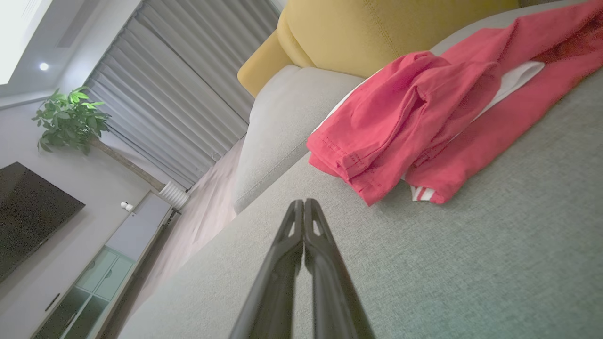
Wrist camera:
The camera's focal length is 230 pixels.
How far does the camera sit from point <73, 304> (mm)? about 1684 millimetres
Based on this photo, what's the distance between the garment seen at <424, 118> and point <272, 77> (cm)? about 259.6 centimetres
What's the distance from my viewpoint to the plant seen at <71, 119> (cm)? about 268.9 centimetres
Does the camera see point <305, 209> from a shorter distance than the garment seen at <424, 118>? yes
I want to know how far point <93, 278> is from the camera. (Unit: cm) about 184.8 centimetres
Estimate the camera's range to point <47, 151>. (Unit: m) about 2.552 metres
